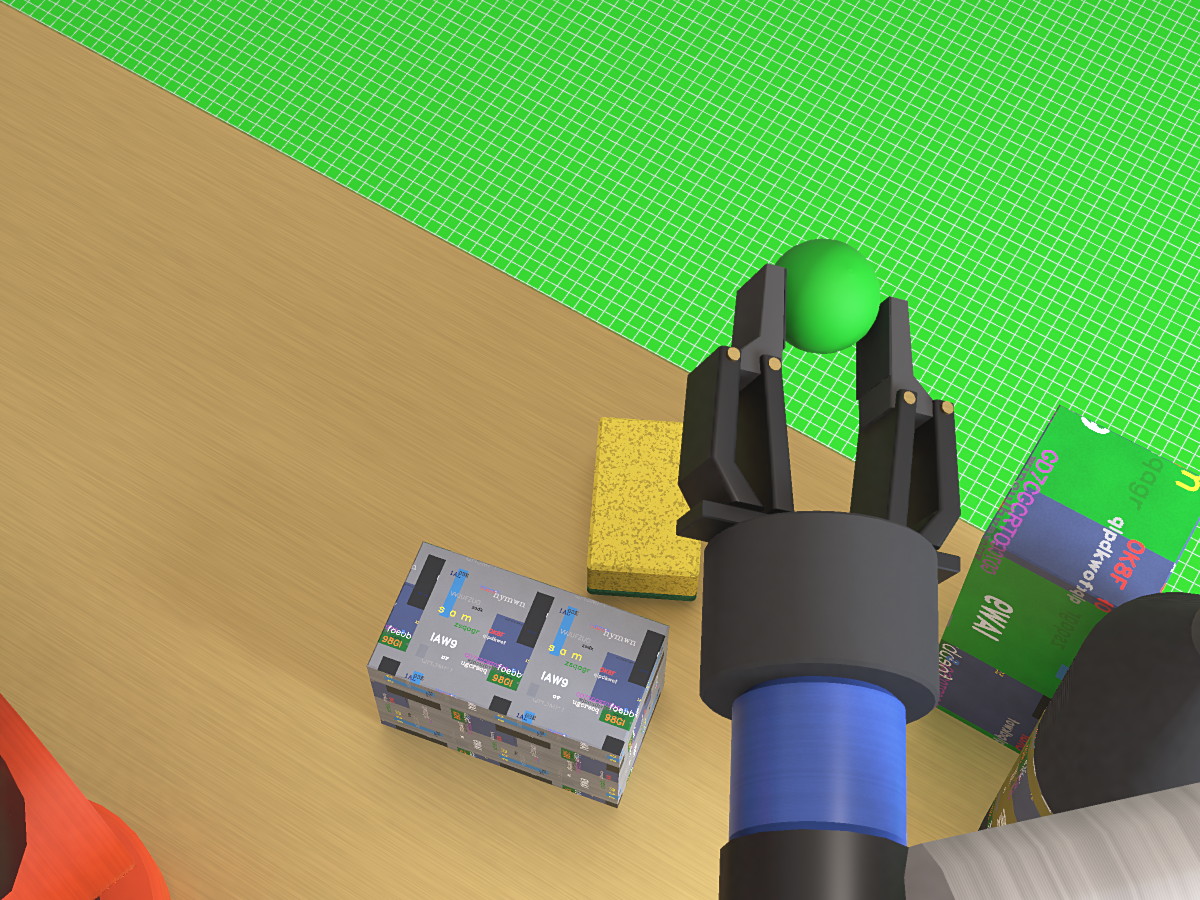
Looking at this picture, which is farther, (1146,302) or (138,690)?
(1146,302)

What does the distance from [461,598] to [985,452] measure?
916 mm

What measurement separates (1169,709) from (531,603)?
0.326 metres

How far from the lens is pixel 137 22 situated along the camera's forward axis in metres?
2.006

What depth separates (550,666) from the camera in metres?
0.960

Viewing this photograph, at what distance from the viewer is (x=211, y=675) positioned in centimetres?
104.2

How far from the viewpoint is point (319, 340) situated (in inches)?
44.51

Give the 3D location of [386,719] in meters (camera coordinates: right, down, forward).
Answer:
(-0.105, 0.132, 1.021)

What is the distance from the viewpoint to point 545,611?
97.2cm

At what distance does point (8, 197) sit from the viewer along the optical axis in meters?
1.172

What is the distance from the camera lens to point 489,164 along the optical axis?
1.932 m

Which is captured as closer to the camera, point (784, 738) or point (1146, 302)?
point (784, 738)

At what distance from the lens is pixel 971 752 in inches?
40.38

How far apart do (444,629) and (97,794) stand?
0.647 ft

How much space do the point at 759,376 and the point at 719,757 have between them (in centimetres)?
38.2

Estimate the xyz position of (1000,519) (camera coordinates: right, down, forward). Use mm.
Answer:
(168, 29, 871)

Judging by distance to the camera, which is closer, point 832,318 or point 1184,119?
point 832,318
